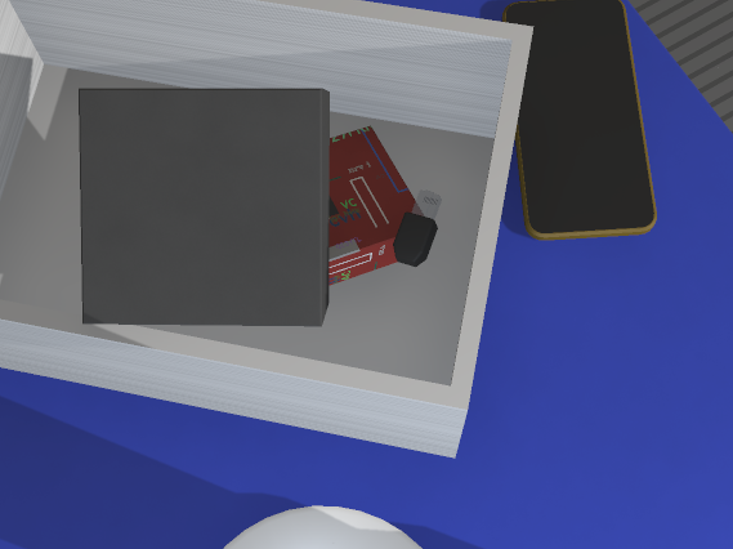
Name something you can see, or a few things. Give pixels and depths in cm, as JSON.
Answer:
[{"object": "phone", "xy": [581, 123], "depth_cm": 72.7}, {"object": "plug", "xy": [418, 230], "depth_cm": 65.2}, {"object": "box", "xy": [205, 206], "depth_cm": 56.3}]

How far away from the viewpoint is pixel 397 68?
67.2 centimetres

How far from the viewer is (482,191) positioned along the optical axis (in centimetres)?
72.0

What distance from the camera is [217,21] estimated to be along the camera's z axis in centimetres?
66.0

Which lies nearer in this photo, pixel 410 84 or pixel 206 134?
pixel 206 134

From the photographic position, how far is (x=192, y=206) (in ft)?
1.848

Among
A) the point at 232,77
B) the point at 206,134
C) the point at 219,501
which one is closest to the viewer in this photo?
the point at 206,134

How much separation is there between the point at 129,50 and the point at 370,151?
0.156m

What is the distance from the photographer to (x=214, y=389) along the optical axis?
632 millimetres

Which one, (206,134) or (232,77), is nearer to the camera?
(206,134)

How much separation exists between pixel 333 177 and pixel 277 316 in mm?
134

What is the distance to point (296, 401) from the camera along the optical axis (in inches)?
24.33

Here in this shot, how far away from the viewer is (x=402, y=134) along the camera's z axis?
2.405ft

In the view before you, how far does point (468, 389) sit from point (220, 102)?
6.79 inches

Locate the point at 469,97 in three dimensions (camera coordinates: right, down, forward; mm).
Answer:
(58, -99, 688)

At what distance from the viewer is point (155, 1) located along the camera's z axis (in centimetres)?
65.3

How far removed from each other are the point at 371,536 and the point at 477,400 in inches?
3.82

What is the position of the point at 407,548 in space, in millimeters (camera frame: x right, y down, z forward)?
(21, 141, 640)
